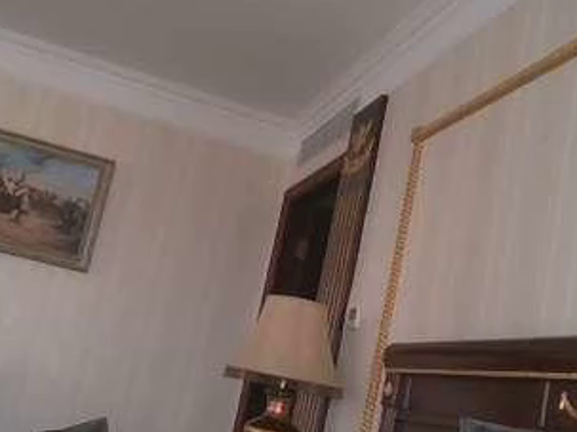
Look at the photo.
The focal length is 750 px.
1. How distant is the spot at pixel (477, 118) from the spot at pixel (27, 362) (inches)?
Approx. 96.2 inches.
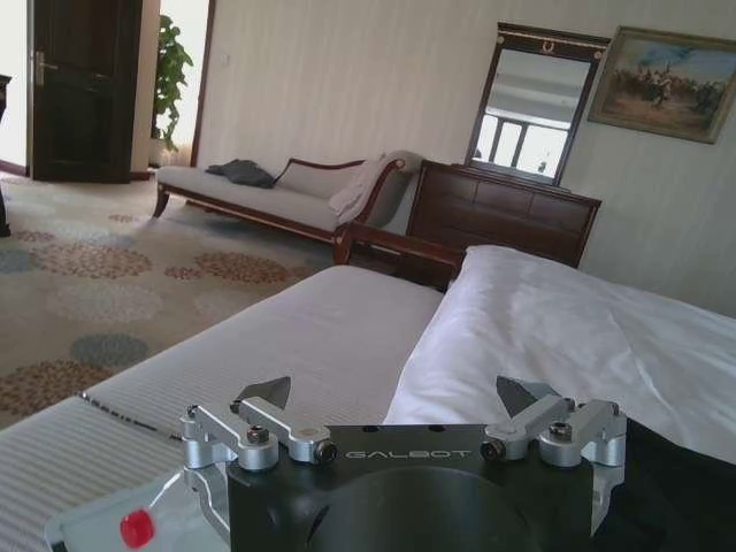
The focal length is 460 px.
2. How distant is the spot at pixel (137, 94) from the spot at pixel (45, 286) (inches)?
Approx. 120.3 inches.
